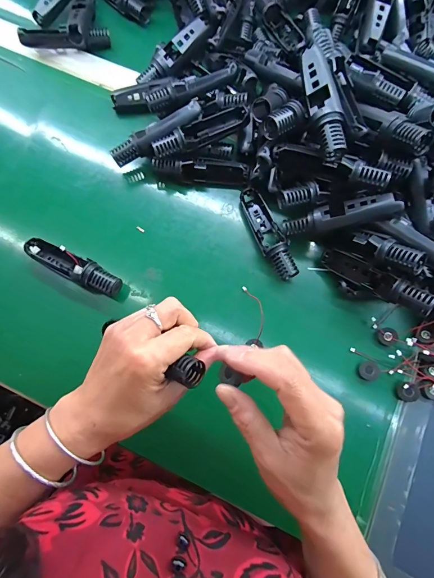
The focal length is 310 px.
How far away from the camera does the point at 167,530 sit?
239mm

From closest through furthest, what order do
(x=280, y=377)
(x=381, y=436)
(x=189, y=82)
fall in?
(x=280, y=377)
(x=381, y=436)
(x=189, y=82)

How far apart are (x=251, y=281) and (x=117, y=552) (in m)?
0.275

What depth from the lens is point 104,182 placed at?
417mm

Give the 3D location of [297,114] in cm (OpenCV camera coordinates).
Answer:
(8.4, -18.2, 32.7)

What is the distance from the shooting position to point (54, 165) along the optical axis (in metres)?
0.417

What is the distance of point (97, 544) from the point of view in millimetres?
214

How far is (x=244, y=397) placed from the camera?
8.95 inches

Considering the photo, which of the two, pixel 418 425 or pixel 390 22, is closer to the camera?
pixel 418 425

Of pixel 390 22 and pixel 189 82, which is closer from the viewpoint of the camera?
pixel 189 82

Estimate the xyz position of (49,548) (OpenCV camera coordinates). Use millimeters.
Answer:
(-108, 168, 204)

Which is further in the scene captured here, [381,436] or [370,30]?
[370,30]

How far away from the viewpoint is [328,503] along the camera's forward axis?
0.742 feet

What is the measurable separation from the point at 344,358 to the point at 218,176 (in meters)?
0.271

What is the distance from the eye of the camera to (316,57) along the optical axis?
319 mm

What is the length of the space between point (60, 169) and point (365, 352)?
1.462ft

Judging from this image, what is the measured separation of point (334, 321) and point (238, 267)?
0.132 m

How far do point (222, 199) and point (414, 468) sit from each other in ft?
1.226

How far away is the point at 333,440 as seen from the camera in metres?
0.202

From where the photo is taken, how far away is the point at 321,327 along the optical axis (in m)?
0.374

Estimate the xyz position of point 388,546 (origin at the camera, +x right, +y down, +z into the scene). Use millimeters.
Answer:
(170, 257, 313)

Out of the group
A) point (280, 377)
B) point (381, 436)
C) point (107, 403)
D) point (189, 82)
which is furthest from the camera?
point (189, 82)

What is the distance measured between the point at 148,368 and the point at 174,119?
0.975 feet
